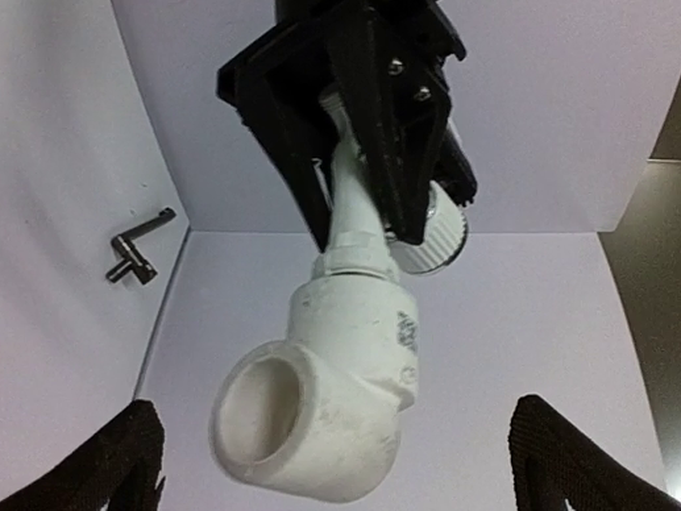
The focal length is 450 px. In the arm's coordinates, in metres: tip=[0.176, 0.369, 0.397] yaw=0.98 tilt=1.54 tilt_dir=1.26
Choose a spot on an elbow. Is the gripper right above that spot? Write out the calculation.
Elbow: pixel (320, 406)
Spot straight below the gripper: (346, 422)
Offset right in the image ≈ -0.009 m
Offset up in the image ≈ 0.011 m
Image right, in the arm's axes = (cos(yaw), sin(yaw)) = (cos(0.98), sin(0.98)) = (0.557, 0.830)
Image up, in the arm's axes = (-sin(yaw), cos(yaw)) = (-0.830, 0.557)
Move = offset right × image right + offset up × image up = -0.009 × (0.557, 0.830) + 0.011 × (-0.830, 0.557) = (-0.014, -0.001) m
Goal = tip + move = (0.176, 0.369) + (-0.014, -0.001) = (0.162, 0.368) m
Distance to move = √((-0.014)² + (-0.001)²) = 0.014 m
Lined up (within 0.02 m)? 0.014 < 0.02, so yes
